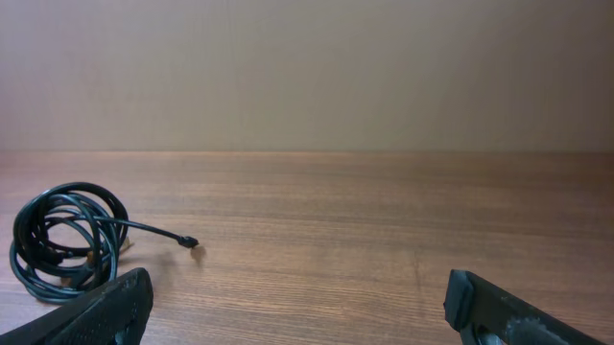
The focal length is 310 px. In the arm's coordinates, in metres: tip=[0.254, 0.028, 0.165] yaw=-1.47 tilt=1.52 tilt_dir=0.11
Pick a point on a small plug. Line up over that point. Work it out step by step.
Small plug: pixel (186, 241)
Where the gripper would land: below the picture
Offset right in the picture ≈ -0.154 m
Offset up in the picture ≈ 0.229 m
Picture right, in the arm's axes = (cos(yaw), sin(yaw)) = (cos(-1.47), sin(-1.47)) = (0.101, -0.995)
Picture up, in the arm's axes = (-sin(yaw), cos(yaw)) = (0.995, 0.101)
Move = offset right * picture right + offset up * picture up = -0.154 * (0.101, -0.995) + 0.229 * (0.995, 0.101) = (0.212, 0.176) m
Target = tip + move = (0.254, 0.028) + (0.212, 0.176) = (0.466, 0.204) m
Length of the move = sqrt(0.212^2 + 0.176^2) = 0.276 m
Lined up already (within 0.02 m)? 0.276 >= 0.02, so no
